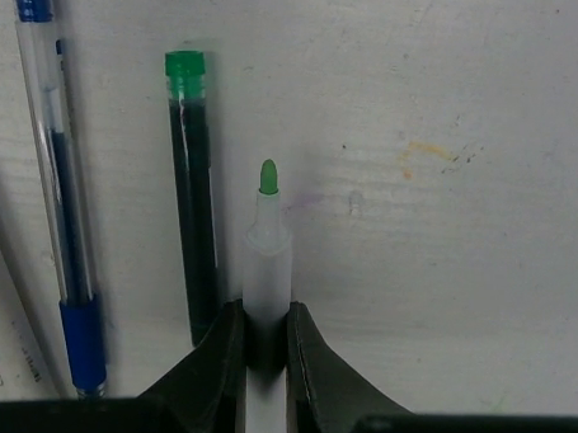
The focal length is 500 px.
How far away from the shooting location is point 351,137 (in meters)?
0.13

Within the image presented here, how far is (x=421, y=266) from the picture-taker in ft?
0.50

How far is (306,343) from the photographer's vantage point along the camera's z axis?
110mm

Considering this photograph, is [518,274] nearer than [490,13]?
No

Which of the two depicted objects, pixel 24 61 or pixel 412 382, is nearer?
pixel 24 61

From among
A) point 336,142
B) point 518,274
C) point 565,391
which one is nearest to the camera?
point 336,142

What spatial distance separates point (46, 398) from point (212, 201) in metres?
0.08

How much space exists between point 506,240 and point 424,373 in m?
0.05

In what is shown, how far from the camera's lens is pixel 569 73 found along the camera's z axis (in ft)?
0.43

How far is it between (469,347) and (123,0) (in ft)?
0.48

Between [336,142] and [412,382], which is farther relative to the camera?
[412,382]

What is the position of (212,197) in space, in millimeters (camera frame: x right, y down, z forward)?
(-21, -5, 137)

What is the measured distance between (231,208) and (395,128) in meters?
0.05

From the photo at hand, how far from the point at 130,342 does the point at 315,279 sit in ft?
0.20

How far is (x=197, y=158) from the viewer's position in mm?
126

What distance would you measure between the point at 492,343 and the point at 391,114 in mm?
87

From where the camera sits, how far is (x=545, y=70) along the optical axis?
5.18 inches

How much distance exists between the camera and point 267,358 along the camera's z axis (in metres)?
0.14

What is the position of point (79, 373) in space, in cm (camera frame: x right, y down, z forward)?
(-6.3, 4.7, 14.7)

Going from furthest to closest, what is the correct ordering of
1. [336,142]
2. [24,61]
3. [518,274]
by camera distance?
[518,274], [336,142], [24,61]

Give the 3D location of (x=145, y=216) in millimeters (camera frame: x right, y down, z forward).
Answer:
(-40, 0, 138)

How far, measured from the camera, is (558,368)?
6.88 inches

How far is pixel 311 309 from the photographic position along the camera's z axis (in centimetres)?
15.6
